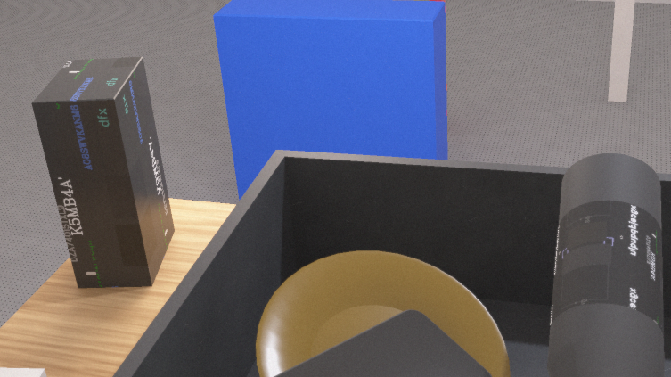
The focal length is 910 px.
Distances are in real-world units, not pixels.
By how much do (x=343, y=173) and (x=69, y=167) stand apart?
0.721ft

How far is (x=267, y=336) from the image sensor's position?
54.1 cm

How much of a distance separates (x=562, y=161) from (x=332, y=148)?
77.9 centimetres

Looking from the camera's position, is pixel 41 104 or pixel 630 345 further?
pixel 41 104

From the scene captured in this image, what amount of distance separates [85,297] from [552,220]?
0.392 m

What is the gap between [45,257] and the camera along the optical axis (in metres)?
2.421

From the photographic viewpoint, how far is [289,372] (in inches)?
19.95

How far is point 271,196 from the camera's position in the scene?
0.692m

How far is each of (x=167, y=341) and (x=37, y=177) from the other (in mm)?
2441

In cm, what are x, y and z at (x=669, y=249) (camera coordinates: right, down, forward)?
(24.2, 4.4, 66.4)

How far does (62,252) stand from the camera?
2.434 meters

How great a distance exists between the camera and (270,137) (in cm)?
231.5

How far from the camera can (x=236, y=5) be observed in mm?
2236

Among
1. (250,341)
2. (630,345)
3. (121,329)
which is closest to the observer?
(630,345)

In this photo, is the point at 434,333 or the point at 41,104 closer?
the point at 434,333

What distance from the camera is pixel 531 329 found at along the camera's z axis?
0.692 m

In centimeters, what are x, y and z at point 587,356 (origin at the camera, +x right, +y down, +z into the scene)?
(12.9, 8.6, 46.9)
